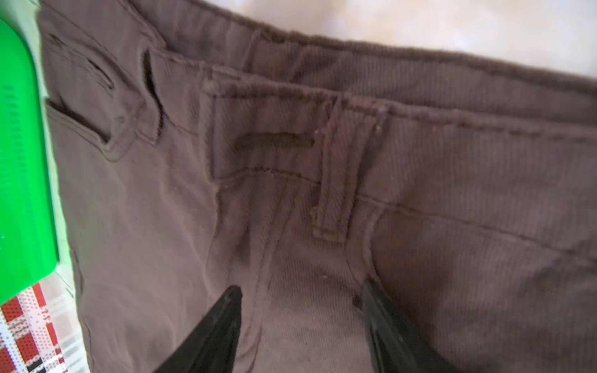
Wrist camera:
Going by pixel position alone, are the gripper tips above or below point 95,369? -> The gripper tips appear above point 95,369 in the frame.
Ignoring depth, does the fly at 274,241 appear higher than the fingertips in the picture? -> Yes.
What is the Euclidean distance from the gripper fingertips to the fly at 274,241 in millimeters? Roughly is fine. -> It's 28 millimetres.
